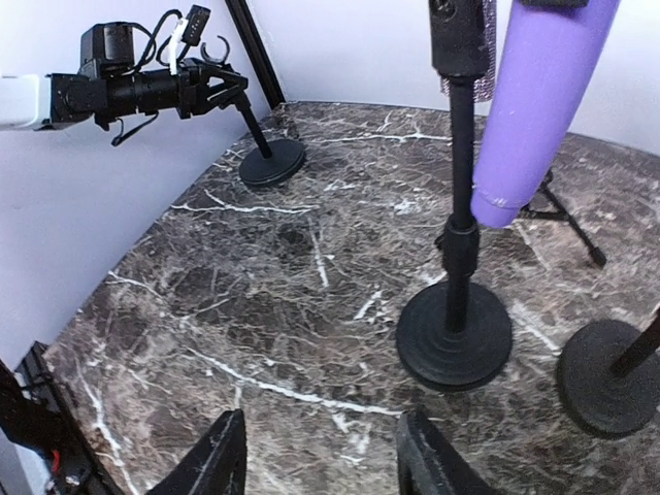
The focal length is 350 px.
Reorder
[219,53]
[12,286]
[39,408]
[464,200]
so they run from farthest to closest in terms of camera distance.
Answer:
[219,53] → [12,286] → [39,408] → [464,200]

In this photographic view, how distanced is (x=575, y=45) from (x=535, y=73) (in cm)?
1.8

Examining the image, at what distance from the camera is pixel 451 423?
9.92 inches

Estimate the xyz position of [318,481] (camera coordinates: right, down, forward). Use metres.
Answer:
(-0.002, 0.192, 0.249)

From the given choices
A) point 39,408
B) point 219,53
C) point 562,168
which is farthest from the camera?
point 219,53

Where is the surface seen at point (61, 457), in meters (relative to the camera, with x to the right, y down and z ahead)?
(-0.318, 0.256, 0.299)

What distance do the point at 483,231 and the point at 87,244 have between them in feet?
1.978

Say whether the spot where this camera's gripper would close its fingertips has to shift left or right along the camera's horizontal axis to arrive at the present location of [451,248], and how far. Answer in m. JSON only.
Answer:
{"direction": "right", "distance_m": 0.077}

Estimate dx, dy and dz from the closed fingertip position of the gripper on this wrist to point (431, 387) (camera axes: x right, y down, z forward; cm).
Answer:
(9.4, 6.6, 18.1)

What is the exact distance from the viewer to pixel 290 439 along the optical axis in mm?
280

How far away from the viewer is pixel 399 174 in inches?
18.45

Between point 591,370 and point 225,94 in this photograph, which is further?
point 225,94

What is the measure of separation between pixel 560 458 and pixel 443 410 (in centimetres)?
11.0

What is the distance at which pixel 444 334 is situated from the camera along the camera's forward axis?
28.7cm

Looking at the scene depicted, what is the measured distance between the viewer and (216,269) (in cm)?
44.9

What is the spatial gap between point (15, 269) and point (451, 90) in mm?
623

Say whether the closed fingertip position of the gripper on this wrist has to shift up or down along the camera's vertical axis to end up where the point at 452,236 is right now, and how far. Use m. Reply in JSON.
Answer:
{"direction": "up", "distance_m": 0.059}

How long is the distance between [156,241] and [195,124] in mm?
254

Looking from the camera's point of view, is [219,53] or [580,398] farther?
[219,53]

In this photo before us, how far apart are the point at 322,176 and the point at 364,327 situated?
0.258m

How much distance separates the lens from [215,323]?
15.35 inches

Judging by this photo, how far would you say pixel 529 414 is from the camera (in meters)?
0.234

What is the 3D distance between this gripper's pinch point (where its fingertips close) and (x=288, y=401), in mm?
233

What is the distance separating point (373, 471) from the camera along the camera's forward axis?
24.4cm

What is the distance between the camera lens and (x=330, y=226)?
44.0 centimetres

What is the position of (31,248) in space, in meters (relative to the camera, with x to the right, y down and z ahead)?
(-0.465, -0.001, 0.437)

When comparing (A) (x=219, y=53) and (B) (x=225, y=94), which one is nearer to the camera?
(B) (x=225, y=94)
